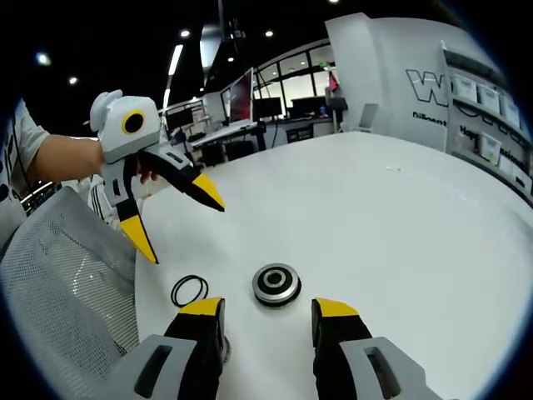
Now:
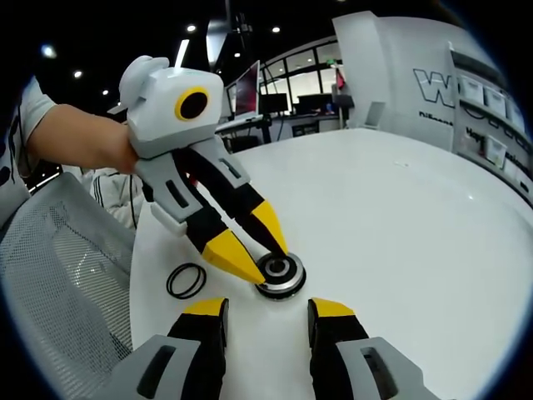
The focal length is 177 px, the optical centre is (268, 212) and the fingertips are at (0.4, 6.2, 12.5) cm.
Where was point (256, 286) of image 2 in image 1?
[255, 296]
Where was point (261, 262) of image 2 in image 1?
[259, 274]
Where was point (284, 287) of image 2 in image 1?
[281, 297]
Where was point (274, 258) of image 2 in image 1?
[271, 270]
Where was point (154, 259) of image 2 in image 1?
[157, 270]
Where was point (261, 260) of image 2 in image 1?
[259, 272]
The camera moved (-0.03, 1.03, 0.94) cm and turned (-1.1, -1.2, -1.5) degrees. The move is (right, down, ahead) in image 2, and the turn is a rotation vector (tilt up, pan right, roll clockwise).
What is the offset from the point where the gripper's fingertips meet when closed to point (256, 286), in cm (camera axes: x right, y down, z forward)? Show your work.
Same point in image 1: (255, 296)
Lens distortion: small
Without the rotation = (255, 296) rotated by (1.1, 1.2, 1.5) degrees = (257, 291)
Shift in y = 291 − 286 = 5 px, too small to triangulate
Estimated depth ≈ 13.5 cm
Right of the camera ≈ -1.0 cm
Down from the camera ≈ 6.0 cm
From the fingertips = (right, down, depth) − fingertips = (-1.0, 6.0, 13.5) − (0.4, 6.2, 12.5) = (-1.4, -0.2, 1.0) cm
Would the fingertips close on that exact spot? maybe
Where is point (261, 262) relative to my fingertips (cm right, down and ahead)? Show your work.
Same point in image 1: (259, 274)
Lens distortion: small
Without the rotation = (259, 274) rotated by (1.1, 1.2, 1.5) degrees = (261, 270)
Shift in y = 270 − 262 = 8 px, too small to triangulate
Estimated depth ≈ 14.4 cm
Right of the camera = (x − centre x) × depth / focal length = (261 − 268) × 14.4 / 177 = -0.6 cm
Down from the camera = (y − centre y) × depth / focal length = (262 − 212) × 14.4 / 177 = 4.1 cm
From the fingertips = (right, down, depth) − fingertips = (-0.6, 4.1, 14.4) − (0.4, 6.2, 12.5) = (-1.0, -2.1, 1.9) cm
Would the fingertips close on that exact spot? no
